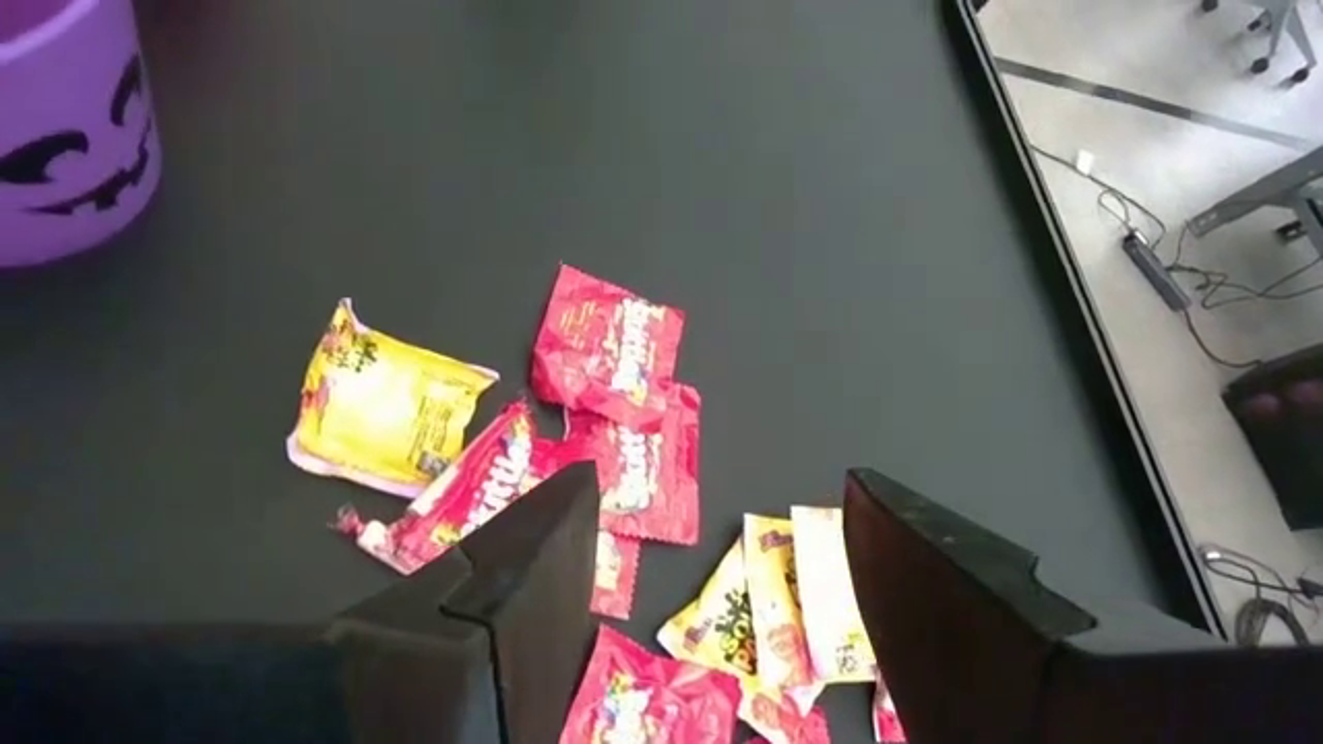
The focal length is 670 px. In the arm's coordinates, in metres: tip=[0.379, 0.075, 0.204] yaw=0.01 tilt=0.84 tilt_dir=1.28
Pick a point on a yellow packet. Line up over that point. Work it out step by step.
Yellow packet: pixel (387, 404)
Where the gripper would land: (542, 610)
Offset right in the image ≈ -0.076 m
Offset up in the image ≈ 0.080 m
Image right, in the arm's axes = (cos(yaw), sin(yaw)) = (cos(0.01), sin(0.01)) = (1.000, 0.010)
Image up, in the arm's axes = (-sin(yaw), cos(yaw)) = (-0.010, 1.000)
Move = offset right × image right + offset up × image up = -0.076 × (1.000, 0.010) + 0.080 × (-0.010, 1.000) = (-0.077, 0.079) m
Goal = tip + move = (0.379, 0.075) + (-0.077, 0.079) = (0.302, 0.154) m
Distance to move = √((-0.077)² + 0.079²) = 0.110 m
Lined up to begin with (within 0.02 m)? 0.110 ≥ 0.02, so no
